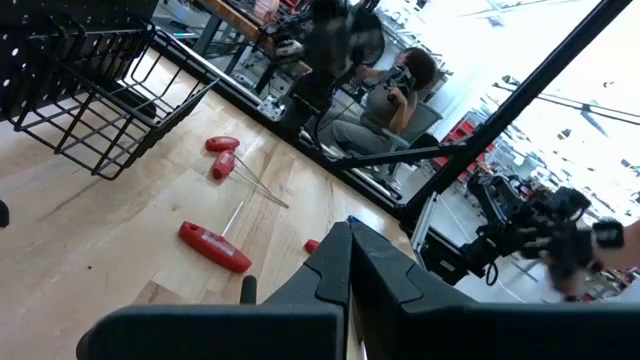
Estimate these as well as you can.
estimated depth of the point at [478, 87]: 401.4cm
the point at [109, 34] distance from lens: 34.3cm
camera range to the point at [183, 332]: 3.6cm
